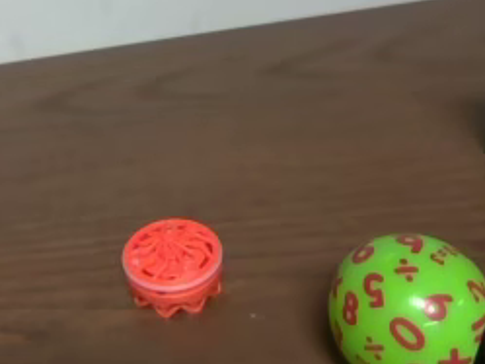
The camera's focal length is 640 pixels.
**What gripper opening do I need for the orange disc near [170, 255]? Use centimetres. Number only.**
4.9

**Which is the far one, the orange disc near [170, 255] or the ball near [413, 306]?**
orange disc

